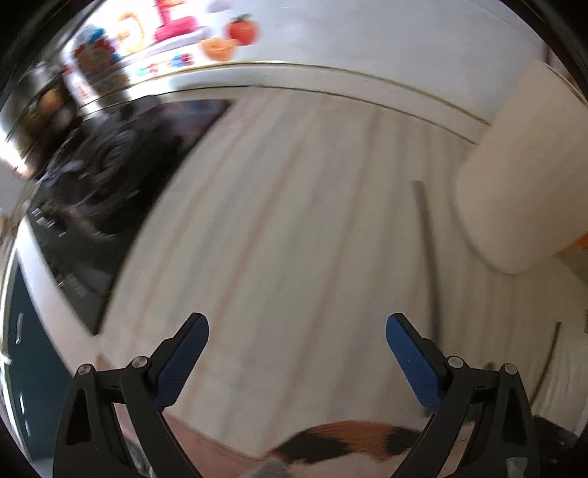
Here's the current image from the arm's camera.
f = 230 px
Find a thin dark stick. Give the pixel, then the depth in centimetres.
(428, 250), 19.2cm
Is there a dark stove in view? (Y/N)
Y
